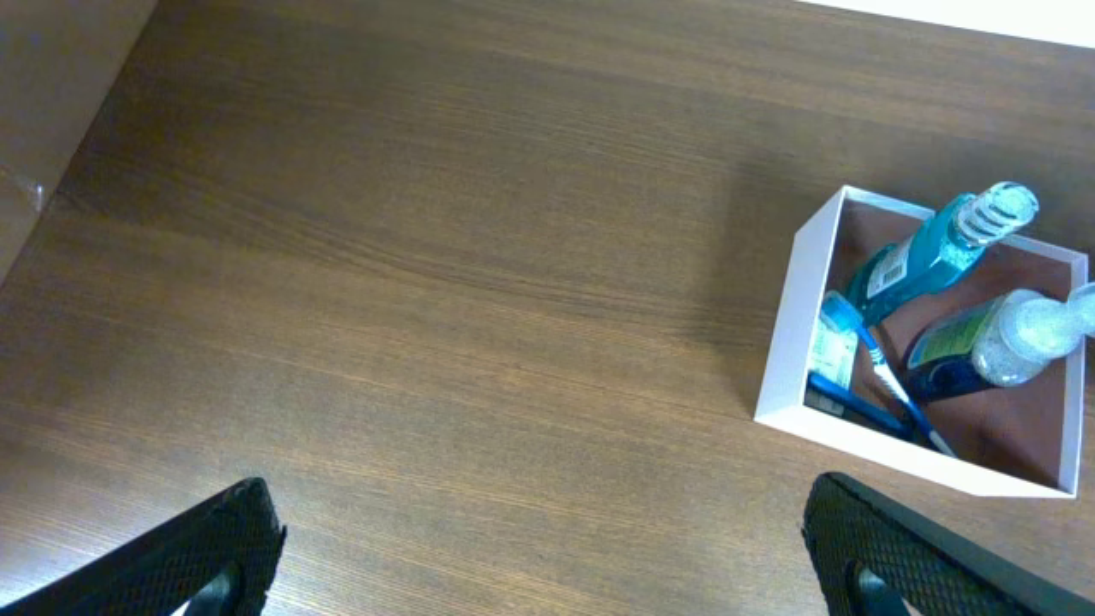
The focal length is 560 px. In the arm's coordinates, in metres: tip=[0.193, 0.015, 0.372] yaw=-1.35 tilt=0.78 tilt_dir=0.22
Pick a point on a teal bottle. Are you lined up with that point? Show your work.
Teal bottle: pixel (917, 266)
Where the gripper would land, going straight down: (548, 497)
Offset right in the picture: about 0.272 m
Offset up in the picture: about 0.165 m
Picture right, in the arm's axes = (cos(yaw), sin(yaw)) = (cos(-1.35), sin(-1.35)) = (0.219, -0.976)
Picture up, in the arm's axes = (-sin(yaw), cos(yaw)) = (0.976, 0.219)
Move = offset right * picture right + offset up * picture up = 0.272 * (0.219, -0.976) + 0.165 * (0.976, 0.219) = (0.221, -0.229) m
New position = tip + move = (0.193, 0.015) + (0.221, -0.229) = (0.414, -0.214) m
Length of the move = sqrt(0.221^2 + (-0.229)^2) = 0.318 m
Lined up (within 0.02 m)? 0.318 >= 0.02, so no
